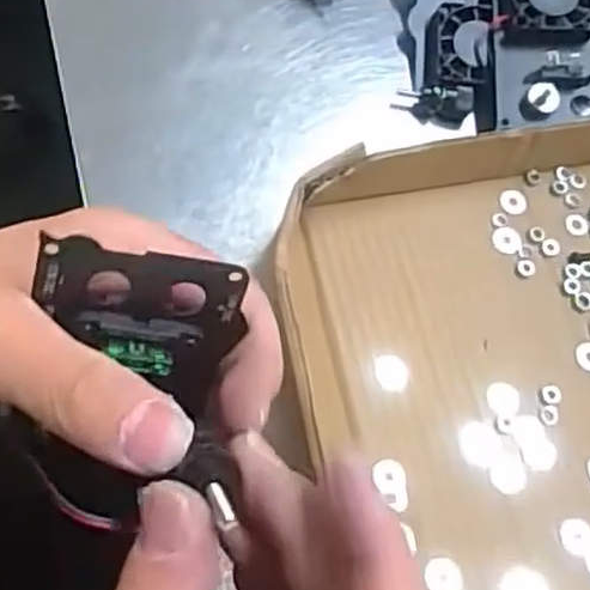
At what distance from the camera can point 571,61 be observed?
1.214ft

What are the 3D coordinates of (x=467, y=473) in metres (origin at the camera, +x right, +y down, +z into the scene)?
(0.066, 0.067, 0.328)

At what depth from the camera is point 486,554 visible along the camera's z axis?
0.320 metres

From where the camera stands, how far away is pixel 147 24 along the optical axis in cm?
39.4

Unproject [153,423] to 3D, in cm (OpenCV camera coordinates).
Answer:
(-3.4, 3.0, 20.0)

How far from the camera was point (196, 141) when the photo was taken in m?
0.370

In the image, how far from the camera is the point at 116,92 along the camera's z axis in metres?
0.375

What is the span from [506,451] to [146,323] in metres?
0.176

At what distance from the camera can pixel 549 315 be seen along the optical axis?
360 millimetres

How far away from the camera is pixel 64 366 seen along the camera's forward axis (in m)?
0.201

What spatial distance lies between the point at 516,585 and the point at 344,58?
0.795 ft

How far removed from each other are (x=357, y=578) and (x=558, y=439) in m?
0.185

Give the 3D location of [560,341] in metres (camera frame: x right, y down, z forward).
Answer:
(0.112, 0.018, 0.357)

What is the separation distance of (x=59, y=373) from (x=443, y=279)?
0.658 ft

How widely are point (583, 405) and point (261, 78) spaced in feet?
0.666

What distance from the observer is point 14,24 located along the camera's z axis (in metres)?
1.206

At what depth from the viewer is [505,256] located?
1.203 ft
